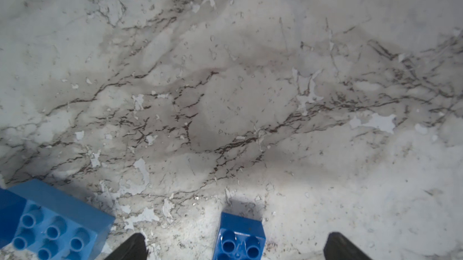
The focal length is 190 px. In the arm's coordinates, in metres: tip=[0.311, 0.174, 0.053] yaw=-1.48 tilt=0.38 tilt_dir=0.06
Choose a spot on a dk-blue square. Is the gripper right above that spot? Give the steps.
Dk-blue square: at (237, 248)
Spot straight below the gripper: (231, 206)
Error right in the picture ≈ 0.003 m
Error up in the picture ≈ -0.019 m
Picture right, in the arm's axes = (cos(yaw), sin(yaw)) = (cos(-1.48), sin(-1.48)) = (0.091, -0.996)
Picture up, in the arm's axes = (-sin(yaw), cos(yaw)) = (0.996, 0.091)
Move = error right · picture right + error up · picture up = 0.003 · (0.091, -0.996) + (-0.019) · (0.996, 0.091) = (-0.019, -0.005) m
New position = tip + move = (0.311, 0.174) + (-0.019, -0.005) = (0.292, 0.169) m
Distance to move = √((-0.019)² + (-0.005)²) = 0.01965 m
Lined up (within 0.02 m)? 0.01965 < 0.02, so yes
